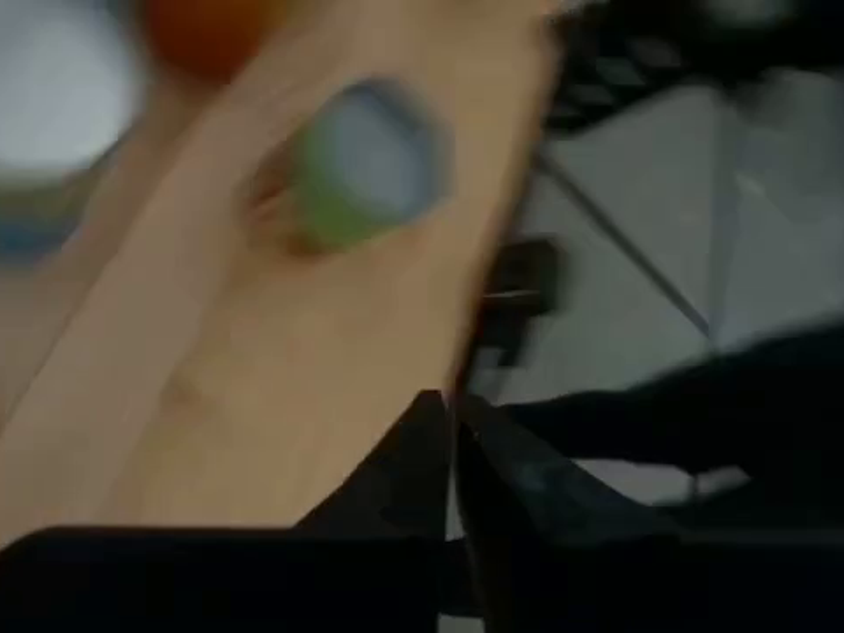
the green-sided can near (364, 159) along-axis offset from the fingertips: 17 centimetres
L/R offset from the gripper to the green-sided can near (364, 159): left 3 centimetres
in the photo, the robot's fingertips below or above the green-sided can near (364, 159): below
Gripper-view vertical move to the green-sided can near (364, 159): up
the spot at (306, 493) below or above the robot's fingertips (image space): below
